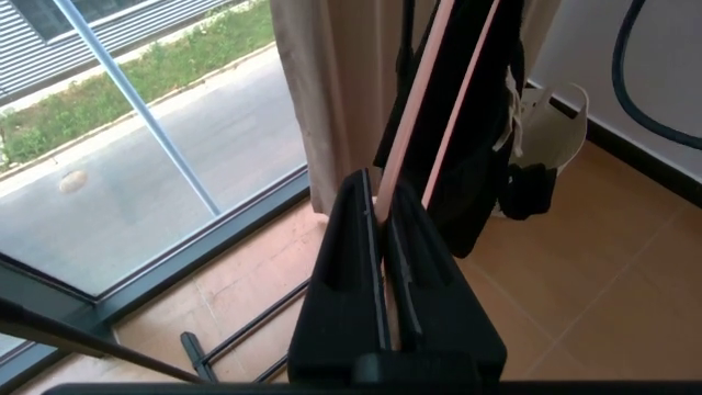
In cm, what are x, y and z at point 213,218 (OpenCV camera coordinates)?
(-52.4, 8.3, 140.9)

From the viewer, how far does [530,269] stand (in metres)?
1.262

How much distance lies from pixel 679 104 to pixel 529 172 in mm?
664

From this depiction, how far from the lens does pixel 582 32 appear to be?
1.362 meters

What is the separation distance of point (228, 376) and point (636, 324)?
4.259 ft

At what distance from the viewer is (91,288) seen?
1.251m

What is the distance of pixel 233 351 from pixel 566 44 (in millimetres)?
1717

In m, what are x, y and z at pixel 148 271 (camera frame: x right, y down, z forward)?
(-0.734, 0.274, 1.325)

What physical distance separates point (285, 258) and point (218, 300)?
0.275 metres

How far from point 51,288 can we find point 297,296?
2.507 ft

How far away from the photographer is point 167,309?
1.271 m

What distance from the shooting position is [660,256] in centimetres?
124.2

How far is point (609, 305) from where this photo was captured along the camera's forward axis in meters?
1.164

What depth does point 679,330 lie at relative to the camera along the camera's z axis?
1100 mm

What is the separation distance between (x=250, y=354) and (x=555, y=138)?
1.323m

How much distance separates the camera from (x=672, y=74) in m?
1.206

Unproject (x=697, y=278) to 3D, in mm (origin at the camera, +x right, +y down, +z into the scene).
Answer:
(1168, 268, 1185)

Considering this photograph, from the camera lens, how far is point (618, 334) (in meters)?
1.111
